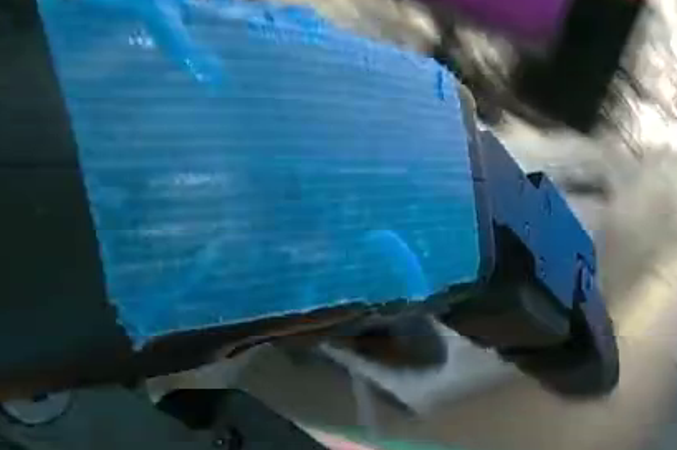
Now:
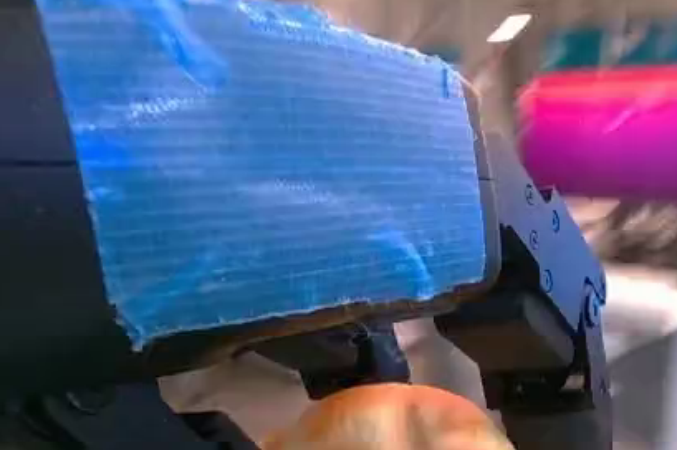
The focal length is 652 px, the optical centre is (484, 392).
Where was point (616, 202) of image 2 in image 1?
[445, 15]
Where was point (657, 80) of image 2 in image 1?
out of view
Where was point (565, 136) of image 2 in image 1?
out of view
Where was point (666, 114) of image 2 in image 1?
out of view
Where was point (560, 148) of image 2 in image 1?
out of view
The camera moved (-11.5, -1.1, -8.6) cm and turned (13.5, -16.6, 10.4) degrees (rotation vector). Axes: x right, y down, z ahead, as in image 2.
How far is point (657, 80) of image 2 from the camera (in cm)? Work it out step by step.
Same point in image 1: out of view, so can't triangulate
Depth ≈ 165.2 cm
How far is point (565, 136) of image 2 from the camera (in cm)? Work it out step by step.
Same point in image 1: out of view, so can't triangulate
Depth ≈ 174.5 cm
